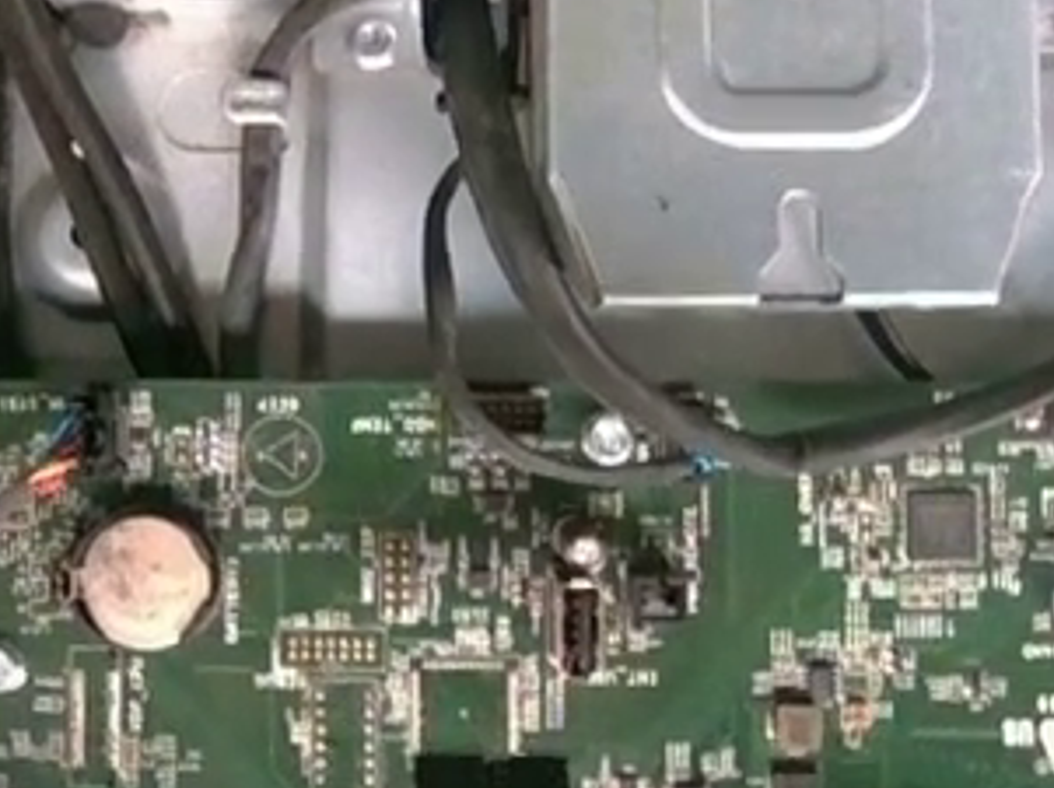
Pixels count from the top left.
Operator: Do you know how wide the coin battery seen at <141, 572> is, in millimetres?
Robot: 21 mm
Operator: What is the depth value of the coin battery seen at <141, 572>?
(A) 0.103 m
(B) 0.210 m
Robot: B
